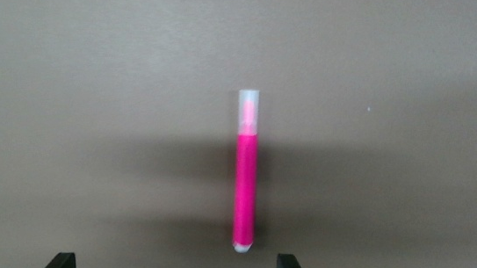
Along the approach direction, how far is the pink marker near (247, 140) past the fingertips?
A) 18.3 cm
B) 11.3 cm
B)
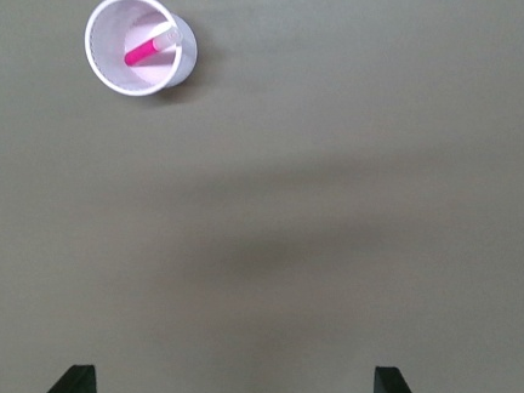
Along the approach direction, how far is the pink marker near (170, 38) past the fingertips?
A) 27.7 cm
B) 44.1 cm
A)
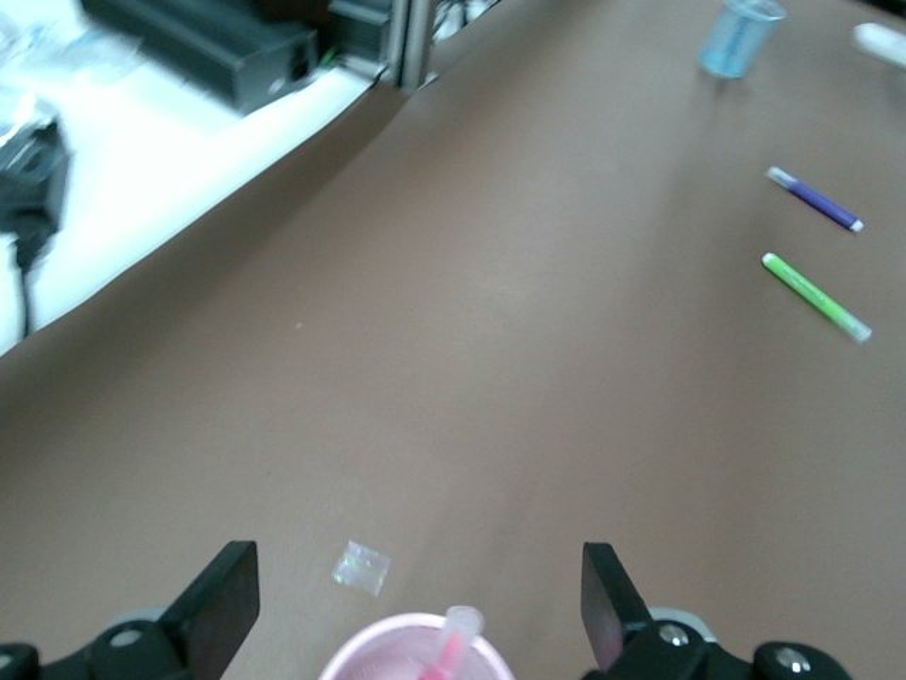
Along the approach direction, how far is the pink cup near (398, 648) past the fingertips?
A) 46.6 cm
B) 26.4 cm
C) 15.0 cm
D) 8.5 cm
D)
